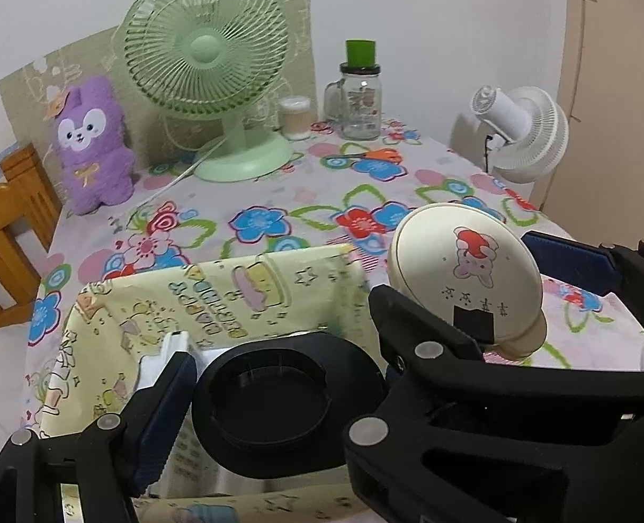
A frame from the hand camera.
Tell me the distance between the camera and pixel (x=521, y=157).
Answer:
Pixel (x=521, y=157) sits 69.9 centimetres from the camera.
Tell me the distance between the camera and pixel (x=9, y=307).
Answer:
Pixel (x=9, y=307) sits 49.7 centimetres from the camera.
Tell me the distance between the camera and pixel (x=244, y=226).
Answer:
Pixel (x=244, y=226) sits 38.5 centimetres from the camera.
Tell me the distance between the camera and pixel (x=531, y=244).
Answer:
Pixel (x=531, y=244) sits 13.3 centimetres from the camera.
Tell me the distance between the camera and pixel (x=494, y=33).
Answer:
Pixel (x=494, y=33) sits 67.6 centimetres from the camera.
Tell me the distance between the camera and pixel (x=295, y=15).
Answer:
Pixel (x=295, y=15) sits 48.7 centimetres from the camera.
For this image, determine the depth of pixel (x=550, y=232).
Answer:
The camera is separated from pixel (x=550, y=232) by 38.0 centimetres.
